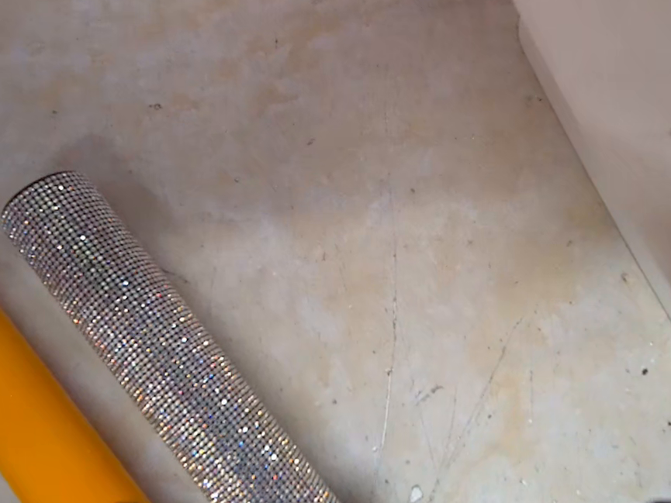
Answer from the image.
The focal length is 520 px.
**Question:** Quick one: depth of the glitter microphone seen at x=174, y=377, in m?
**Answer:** 0.220 m

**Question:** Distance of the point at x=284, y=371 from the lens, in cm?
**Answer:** 25.7 cm

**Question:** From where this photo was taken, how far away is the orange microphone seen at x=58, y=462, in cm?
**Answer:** 21.8 cm

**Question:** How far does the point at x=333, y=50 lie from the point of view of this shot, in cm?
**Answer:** 27.9 cm

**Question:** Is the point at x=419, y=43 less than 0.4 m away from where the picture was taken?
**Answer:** Yes

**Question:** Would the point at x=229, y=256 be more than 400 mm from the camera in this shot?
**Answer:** No

